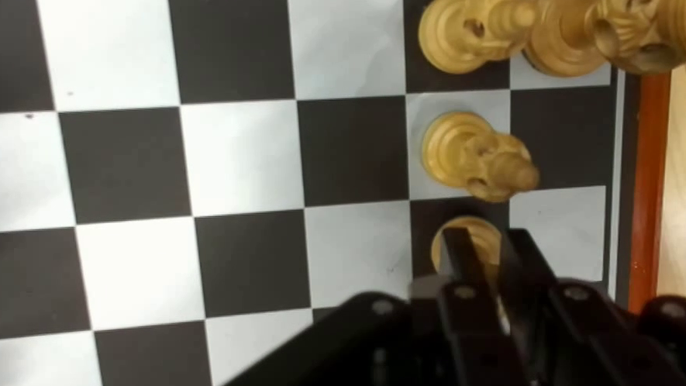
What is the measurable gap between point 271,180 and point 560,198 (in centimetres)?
11.3

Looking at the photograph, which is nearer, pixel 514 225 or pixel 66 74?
pixel 66 74

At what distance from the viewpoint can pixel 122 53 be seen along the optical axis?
20.0cm

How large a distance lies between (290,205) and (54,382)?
11.0 cm

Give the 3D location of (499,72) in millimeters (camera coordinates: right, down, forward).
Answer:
(59, -45, 210)

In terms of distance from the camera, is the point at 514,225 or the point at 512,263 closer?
the point at 512,263

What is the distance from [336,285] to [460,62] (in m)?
0.096

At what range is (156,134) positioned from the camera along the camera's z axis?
0.675 ft

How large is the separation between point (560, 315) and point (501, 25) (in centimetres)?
7.7

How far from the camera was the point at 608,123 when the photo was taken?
0.709ft

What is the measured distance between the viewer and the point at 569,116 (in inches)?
8.45

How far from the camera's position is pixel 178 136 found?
0.206m

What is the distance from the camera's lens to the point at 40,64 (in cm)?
19.8

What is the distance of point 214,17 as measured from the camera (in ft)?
0.655

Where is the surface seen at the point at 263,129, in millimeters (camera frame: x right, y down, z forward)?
(-28, -23, 208)

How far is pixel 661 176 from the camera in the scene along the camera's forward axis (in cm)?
23.1

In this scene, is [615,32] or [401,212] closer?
[615,32]

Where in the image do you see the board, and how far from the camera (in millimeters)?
(355, 147), 212 millimeters
